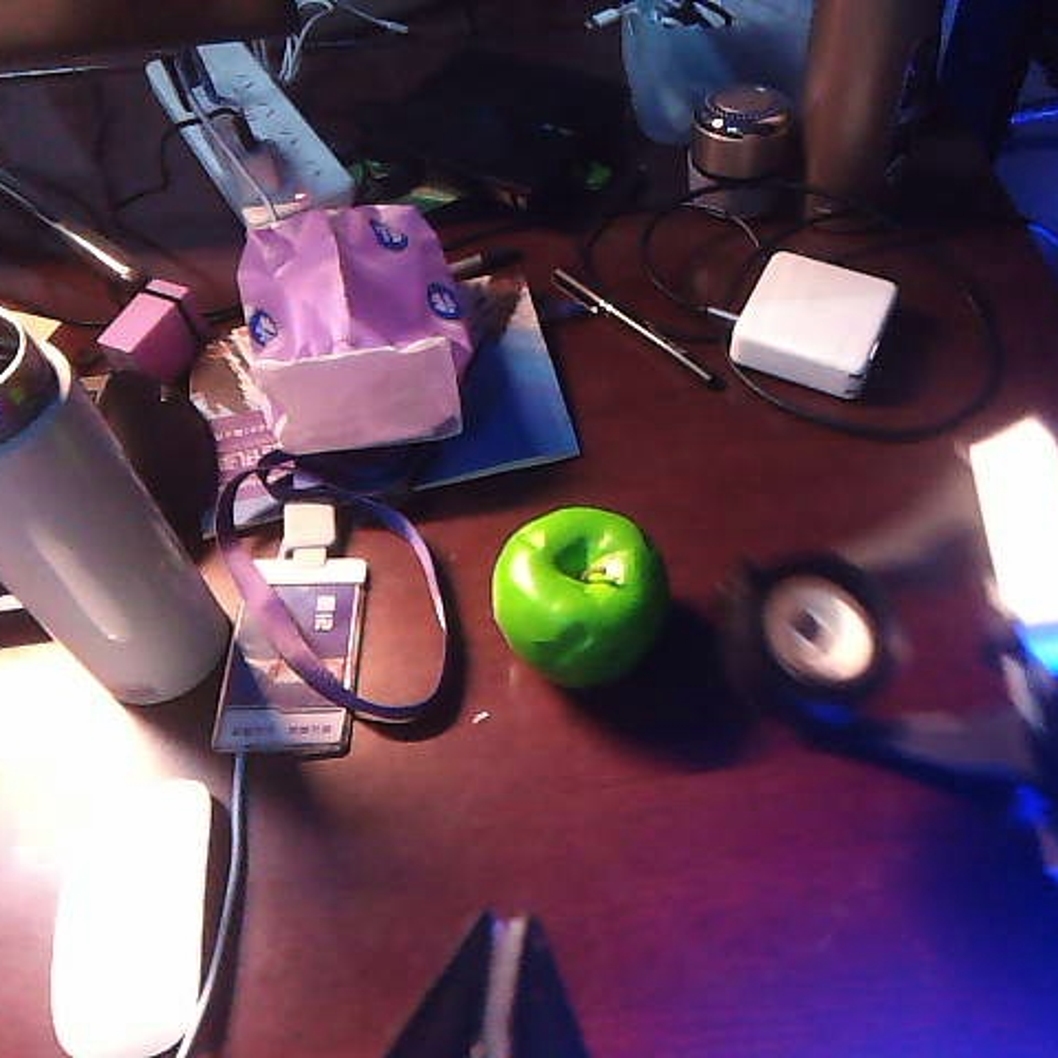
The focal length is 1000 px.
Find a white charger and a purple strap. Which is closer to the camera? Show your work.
White charger: pixel (812, 320), depth ≈ 57.9 cm
Purple strap: pixel (267, 611), depth ≈ 49.9 cm
Compare the depths: 49.9 < 57.9
Closer to the camera: purple strap
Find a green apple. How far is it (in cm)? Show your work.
Location: (576, 578)
Edge pixels: (518, 531), (643, 656)
Size in pixels = √((643 - 518)² + (656 - 531)²) = 177 px
Real size ≈ 7.9 cm
Distance from the camera = focal length · real size / size in pixels = 1000 · 7.9 / 177 = 44.6 cm
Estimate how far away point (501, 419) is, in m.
0.572
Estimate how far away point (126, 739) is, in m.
0.471
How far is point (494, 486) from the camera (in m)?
0.554
